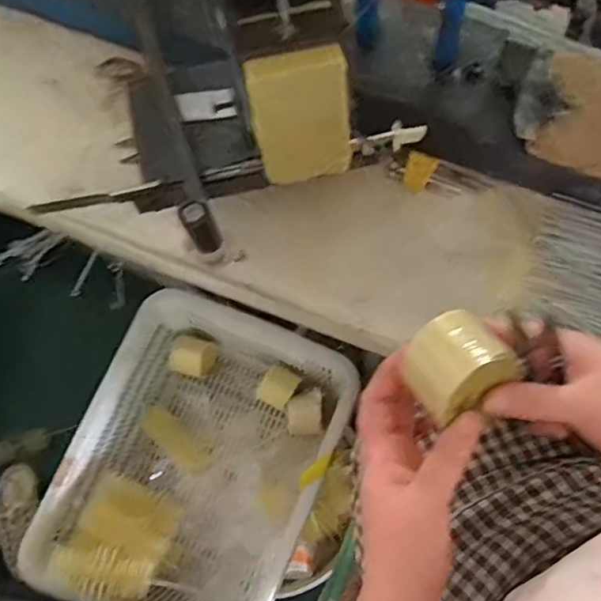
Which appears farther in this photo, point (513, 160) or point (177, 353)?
point (177, 353)

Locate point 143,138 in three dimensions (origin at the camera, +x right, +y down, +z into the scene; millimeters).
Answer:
(-118, -120, 471)

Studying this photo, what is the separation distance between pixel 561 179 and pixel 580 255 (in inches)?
2.54

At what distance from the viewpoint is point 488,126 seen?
1.533 ft

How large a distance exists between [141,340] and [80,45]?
351 mm

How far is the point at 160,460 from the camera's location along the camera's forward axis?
0.809 m

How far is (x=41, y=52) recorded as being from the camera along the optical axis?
59.8cm

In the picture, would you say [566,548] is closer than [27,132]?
Yes

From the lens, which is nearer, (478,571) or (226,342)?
(478,571)

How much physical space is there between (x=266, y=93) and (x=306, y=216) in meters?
0.160

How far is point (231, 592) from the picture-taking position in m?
0.744

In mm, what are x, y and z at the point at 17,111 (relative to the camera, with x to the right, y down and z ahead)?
(-260, -170, 585)

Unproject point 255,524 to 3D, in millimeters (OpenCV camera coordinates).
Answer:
(-65, 320, 769)

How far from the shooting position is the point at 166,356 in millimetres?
821

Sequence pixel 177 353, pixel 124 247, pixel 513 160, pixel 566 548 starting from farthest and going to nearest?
pixel 177 353
pixel 124 247
pixel 513 160
pixel 566 548

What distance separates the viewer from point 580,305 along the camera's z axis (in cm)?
45.1

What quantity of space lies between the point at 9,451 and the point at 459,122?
110.0 cm

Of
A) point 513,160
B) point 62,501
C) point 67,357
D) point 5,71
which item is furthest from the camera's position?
point 67,357

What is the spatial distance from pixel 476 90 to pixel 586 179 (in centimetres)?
11.6

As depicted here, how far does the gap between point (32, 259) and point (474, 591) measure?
2.277 feet

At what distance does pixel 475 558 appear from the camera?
40.3 centimetres

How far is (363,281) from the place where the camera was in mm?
482

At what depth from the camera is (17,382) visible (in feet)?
4.783
